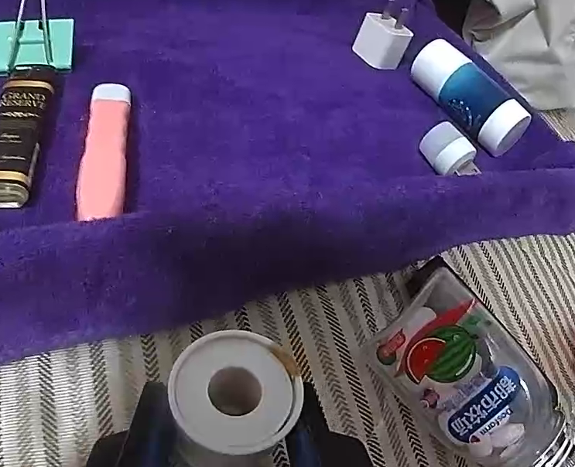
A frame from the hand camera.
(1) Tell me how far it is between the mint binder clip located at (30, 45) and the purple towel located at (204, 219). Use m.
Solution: 0.141 m
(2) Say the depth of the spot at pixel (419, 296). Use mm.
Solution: 146 mm
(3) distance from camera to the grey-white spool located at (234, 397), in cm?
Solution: 10.4 cm
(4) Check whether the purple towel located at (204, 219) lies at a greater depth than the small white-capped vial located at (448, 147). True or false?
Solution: false
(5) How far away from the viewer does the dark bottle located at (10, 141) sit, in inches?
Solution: 5.9 in
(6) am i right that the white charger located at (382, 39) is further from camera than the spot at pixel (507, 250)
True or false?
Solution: true
